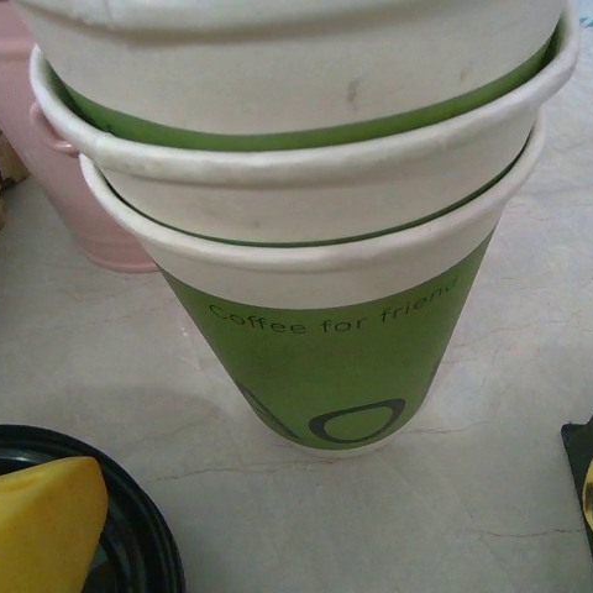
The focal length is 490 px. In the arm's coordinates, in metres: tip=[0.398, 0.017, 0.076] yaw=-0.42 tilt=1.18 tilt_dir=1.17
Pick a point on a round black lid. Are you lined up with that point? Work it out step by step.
Round black lid: pixel (137, 559)
Where the gripper would land, going straight down: (352, 563)
Gap right in the picture ≈ -0.048 m
Gap up in the picture ≈ -0.007 m
Picture right, in the arm's axes = (cos(yaw), sin(yaw)) = (cos(-0.42), sin(-0.42)) = (0.913, -0.408)
Picture up, in the arm's axes = (-sin(yaw), cos(yaw)) = (0.408, 0.913)
Move = gap right × picture right + gap up × picture up = -0.048 × (0.913, -0.408) + (-0.007) × (0.408, 0.913) = (-0.047, 0.013) m
New position = tip + move = (0.398, 0.017) + (-0.047, 0.013) = (0.351, 0.030) m
Distance to move = √((-0.047)² + 0.013²) = 0.049 m
Lined up (within 0.02 m)? 0.049 ≥ 0.02, so no
